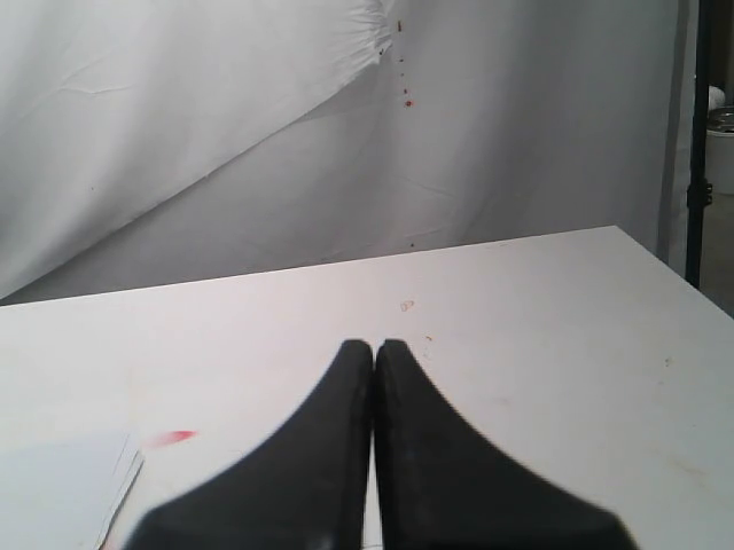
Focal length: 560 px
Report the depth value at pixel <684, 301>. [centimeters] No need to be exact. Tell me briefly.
From the lens, pixel <684, 301> is about 54 centimeters away.
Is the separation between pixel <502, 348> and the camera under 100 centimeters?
yes
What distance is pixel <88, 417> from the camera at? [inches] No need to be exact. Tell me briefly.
Pixel <88, 417> appears at a camera distance of 19 inches.
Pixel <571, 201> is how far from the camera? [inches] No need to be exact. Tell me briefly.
Looking through the camera, pixel <571, 201> is about 39 inches away.
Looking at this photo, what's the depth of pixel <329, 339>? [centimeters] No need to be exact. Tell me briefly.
Seen from the camera, pixel <329, 339> lies at a depth of 55 centimeters.
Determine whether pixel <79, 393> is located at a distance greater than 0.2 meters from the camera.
yes
